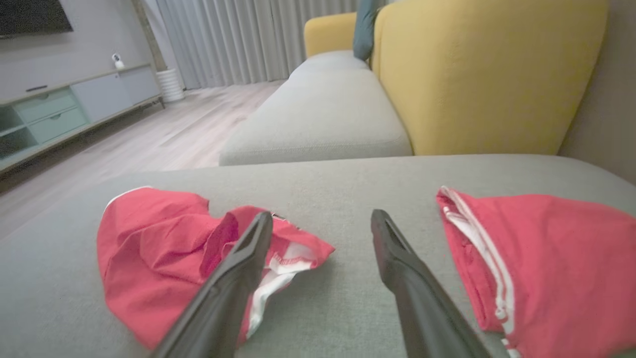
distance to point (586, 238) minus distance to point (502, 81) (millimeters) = -246
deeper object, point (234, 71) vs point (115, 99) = point (234, 71)
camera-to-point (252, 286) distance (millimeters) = 82
